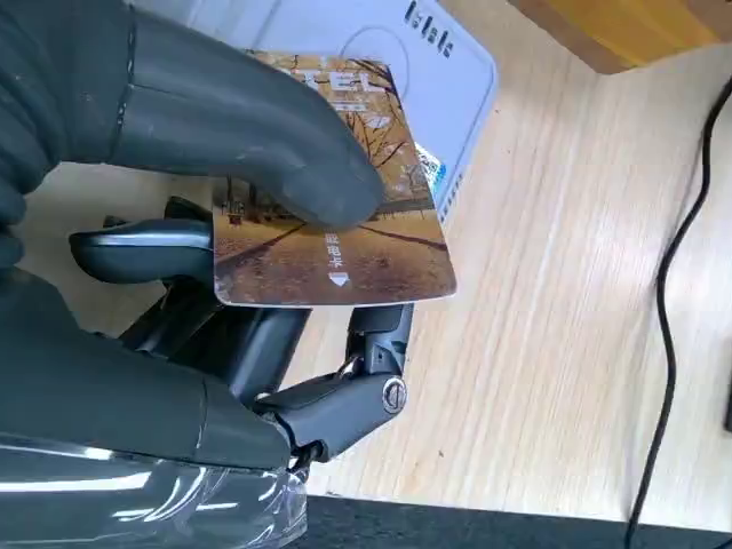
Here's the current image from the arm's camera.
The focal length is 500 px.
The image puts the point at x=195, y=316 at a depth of 12.8 centimeters.
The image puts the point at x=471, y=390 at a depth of 22.9 centimeters.
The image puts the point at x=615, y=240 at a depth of 27.8 centimeters.
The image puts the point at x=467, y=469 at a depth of 22.9 centimeters.
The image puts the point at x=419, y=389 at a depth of 21.3 centimeters.
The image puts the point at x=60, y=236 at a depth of 15.3 centimeters.
